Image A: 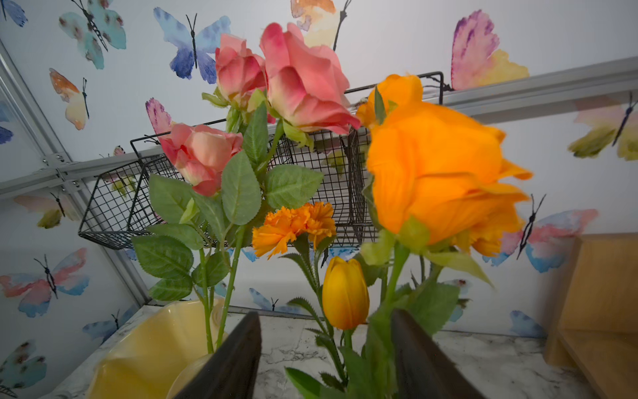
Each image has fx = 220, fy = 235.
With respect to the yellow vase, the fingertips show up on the right side of the frame.
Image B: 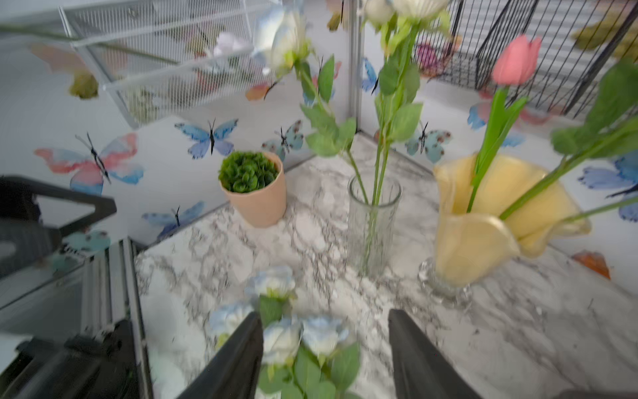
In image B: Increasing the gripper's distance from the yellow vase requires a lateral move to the left.
